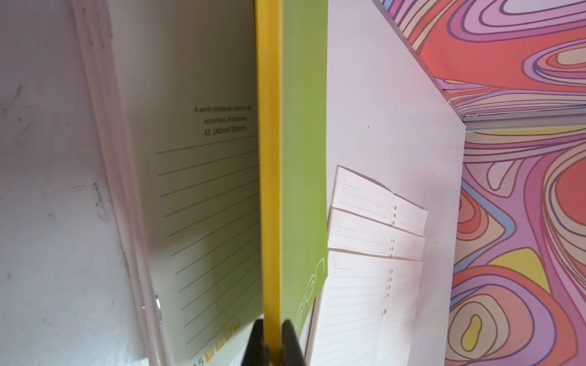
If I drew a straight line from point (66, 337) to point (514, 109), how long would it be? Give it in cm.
The estimated distance from point (514, 109) to point (66, 337) is 88.9 centimeters.
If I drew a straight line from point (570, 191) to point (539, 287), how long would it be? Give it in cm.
The estimated distance from point (539, 287) to point (570, 191) is 21.4 centimeters.
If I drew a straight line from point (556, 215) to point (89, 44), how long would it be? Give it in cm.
The estimated distance from point (89, 44) to point (556, 215) is 89.6 centimeters.
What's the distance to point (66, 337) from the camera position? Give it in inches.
Point (66, 337) lies at roughly 4.1 inches from the camera.
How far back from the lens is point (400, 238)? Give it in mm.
Looking through the camera, point (400, 238) is about 399 millimeters away.
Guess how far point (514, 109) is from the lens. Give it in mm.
In camera coordinates, point (514, 109) has a depth of 698 millimeters.
